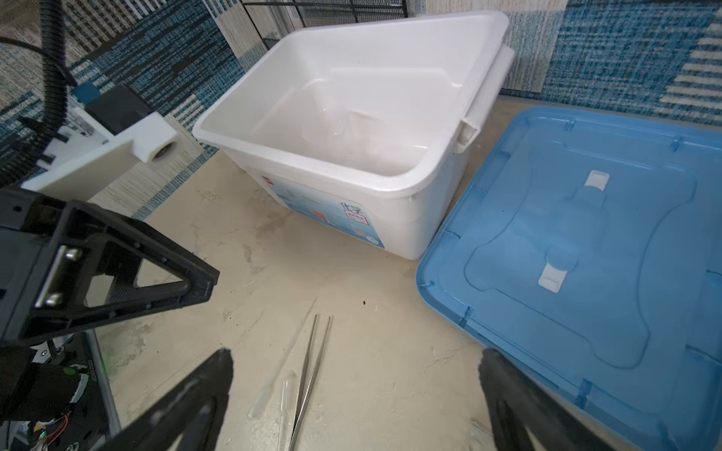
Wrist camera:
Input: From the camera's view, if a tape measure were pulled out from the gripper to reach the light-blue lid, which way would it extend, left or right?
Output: right
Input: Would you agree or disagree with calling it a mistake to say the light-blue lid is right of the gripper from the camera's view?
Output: disagree
